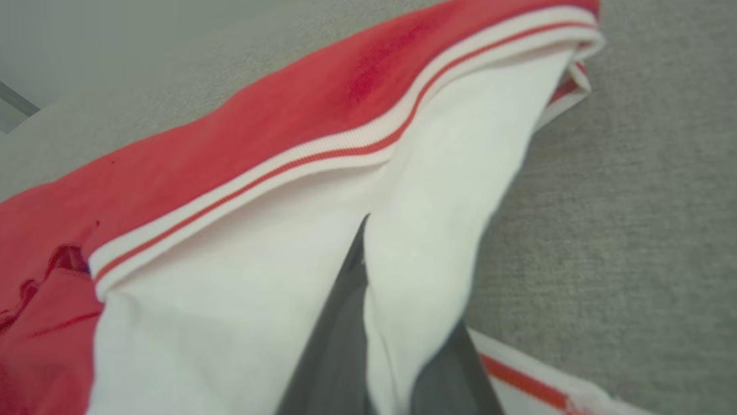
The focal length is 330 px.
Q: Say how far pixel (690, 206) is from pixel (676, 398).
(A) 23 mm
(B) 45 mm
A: B
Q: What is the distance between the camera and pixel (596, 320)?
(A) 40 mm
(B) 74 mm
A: B
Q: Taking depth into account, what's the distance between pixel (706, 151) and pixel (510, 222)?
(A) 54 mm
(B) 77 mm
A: A
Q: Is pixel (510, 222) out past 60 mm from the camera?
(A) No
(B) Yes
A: B
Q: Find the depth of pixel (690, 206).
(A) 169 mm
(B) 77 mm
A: B
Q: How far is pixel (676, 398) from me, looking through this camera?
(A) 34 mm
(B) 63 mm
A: B
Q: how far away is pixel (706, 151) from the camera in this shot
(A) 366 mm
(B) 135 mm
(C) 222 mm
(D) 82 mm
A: D
